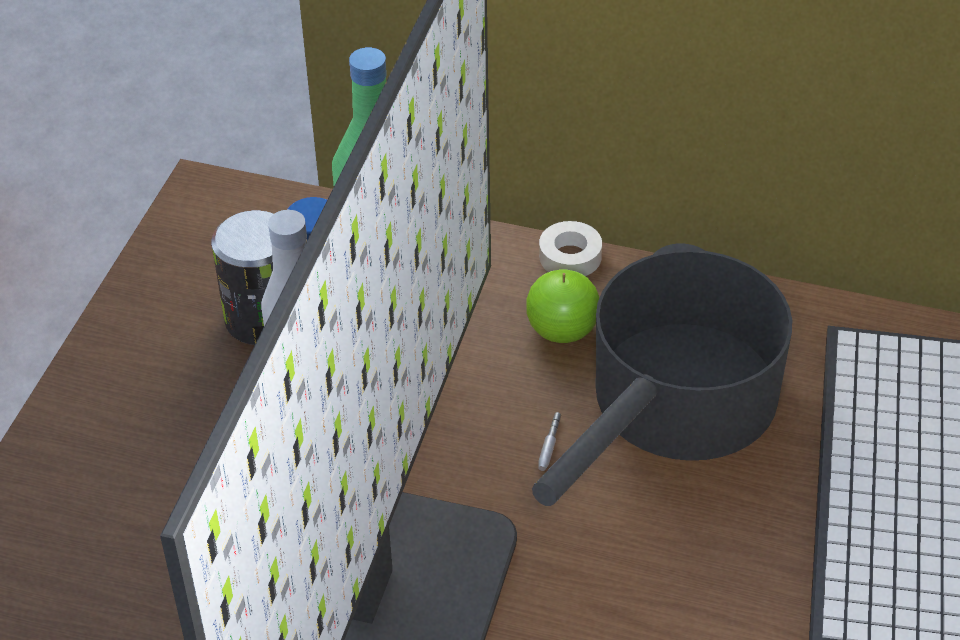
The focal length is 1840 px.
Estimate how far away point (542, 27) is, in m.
2.10
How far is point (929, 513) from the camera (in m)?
1.54
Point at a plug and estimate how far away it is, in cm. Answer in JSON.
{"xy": [549, 444], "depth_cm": 161.1}
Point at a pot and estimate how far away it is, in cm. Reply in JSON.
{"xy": [685, 345], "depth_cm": 169.9}
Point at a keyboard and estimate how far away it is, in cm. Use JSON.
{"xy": [888, 489], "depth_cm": 156.1}
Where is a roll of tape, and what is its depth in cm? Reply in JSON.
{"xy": [573, 238], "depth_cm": 179.3}
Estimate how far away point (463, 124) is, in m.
1.43
